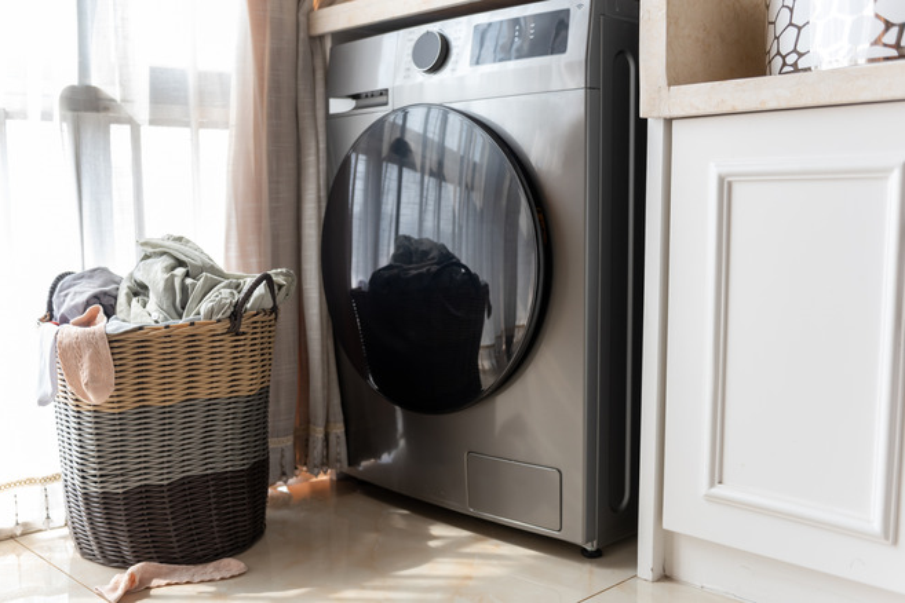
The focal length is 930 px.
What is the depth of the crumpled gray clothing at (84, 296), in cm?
161.1
